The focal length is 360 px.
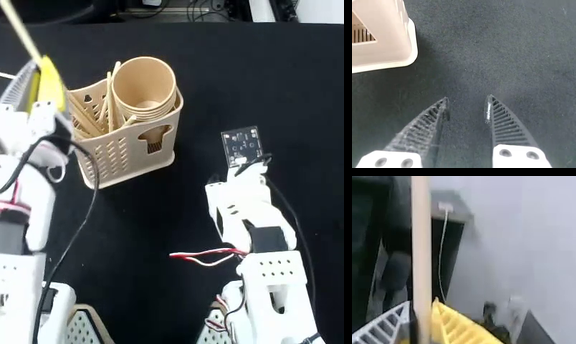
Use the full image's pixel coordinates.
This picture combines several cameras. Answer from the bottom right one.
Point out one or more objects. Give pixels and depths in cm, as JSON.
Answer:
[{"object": "chopstick", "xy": [419, 181], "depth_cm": 12.9}]

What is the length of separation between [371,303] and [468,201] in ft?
3.213

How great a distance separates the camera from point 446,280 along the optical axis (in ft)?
5.759

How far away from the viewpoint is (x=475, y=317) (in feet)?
6.110

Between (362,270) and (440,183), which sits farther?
(440,183)

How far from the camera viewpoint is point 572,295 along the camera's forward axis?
125.1 cm

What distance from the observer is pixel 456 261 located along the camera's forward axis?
1750 millimetres

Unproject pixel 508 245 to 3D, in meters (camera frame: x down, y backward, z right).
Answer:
(-0.070, -1.714, 0.208)

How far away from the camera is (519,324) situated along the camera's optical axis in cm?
156.3

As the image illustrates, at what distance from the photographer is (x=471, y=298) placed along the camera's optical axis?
6.021 ft

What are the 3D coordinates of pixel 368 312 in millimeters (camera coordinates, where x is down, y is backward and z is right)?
(126, -839, -227)

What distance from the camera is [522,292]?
1552 millimetres

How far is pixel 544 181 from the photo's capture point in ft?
4.815

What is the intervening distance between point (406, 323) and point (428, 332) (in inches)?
0.77

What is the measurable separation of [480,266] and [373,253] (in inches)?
41.91

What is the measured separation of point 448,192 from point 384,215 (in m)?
1.043

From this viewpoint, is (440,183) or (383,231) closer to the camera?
(383,231)
